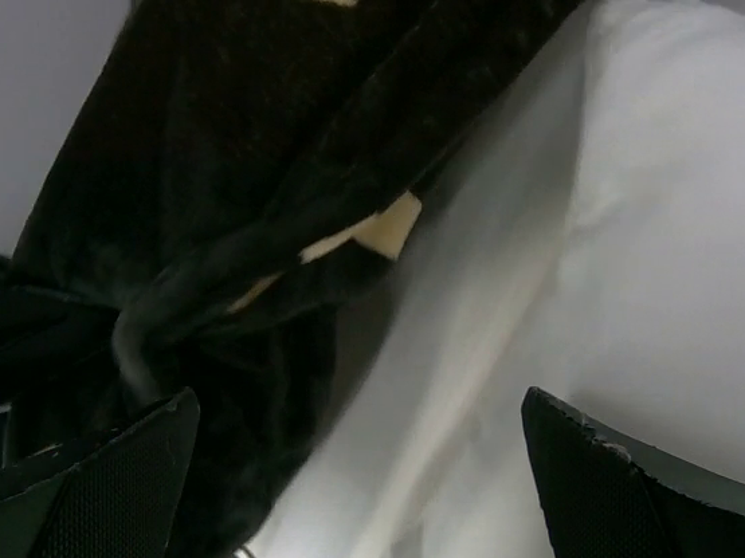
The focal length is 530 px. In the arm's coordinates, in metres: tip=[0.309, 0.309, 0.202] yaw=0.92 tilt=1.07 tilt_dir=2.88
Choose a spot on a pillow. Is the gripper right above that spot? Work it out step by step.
Pillow: pixel (665, 329)
Where the gripper would land: (543, 384)
Gap right in the image ≈ 0.074 m
Gap up in the image ≈ 0.019 m
Image right, in the arm's axes = (cos(yaw), sin(yaw)) = (cos(0.92), sin(0.92)) = (0.606, 0.796)
Image up, in the arm's axes = (-sin(yaw), cos(yaw)) = (-0.796, 0.606)
Move = gap right × image right + gap up × image up = 0.074 × (0.606, 0.796) + 0.019 × (-0.796, 0.606) = (0.030, 0.070) m
New position = tip + move = (0.309, 0.309) + (0.030, 0.070) = (0.339, 0.379) m
Length of the move = √(0.030² + 0.070²) = 0.076 m
Lined up (within 0.02 m)? 0.076 ≥ 0.02, so no
